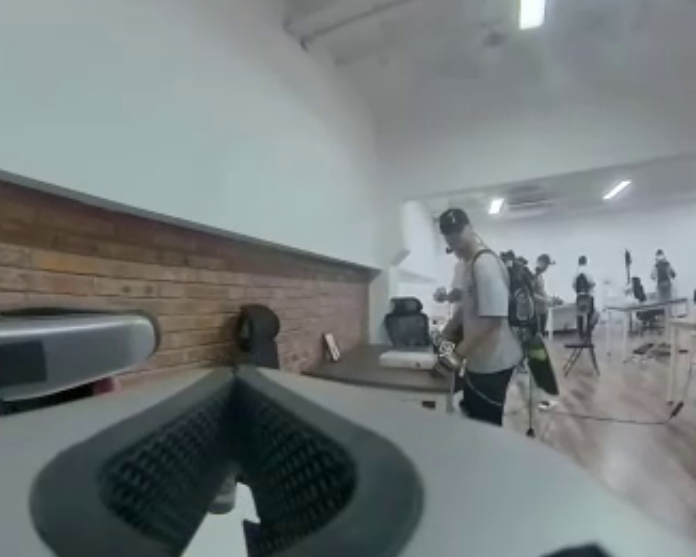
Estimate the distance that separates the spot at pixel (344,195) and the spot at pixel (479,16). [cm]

171 cm

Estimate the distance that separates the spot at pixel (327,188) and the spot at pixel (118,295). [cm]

145 cm

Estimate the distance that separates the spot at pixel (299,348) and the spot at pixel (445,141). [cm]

247 cm

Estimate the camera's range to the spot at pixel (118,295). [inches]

31 in

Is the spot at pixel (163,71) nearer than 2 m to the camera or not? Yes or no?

yes

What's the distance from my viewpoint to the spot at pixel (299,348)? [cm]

190 cm

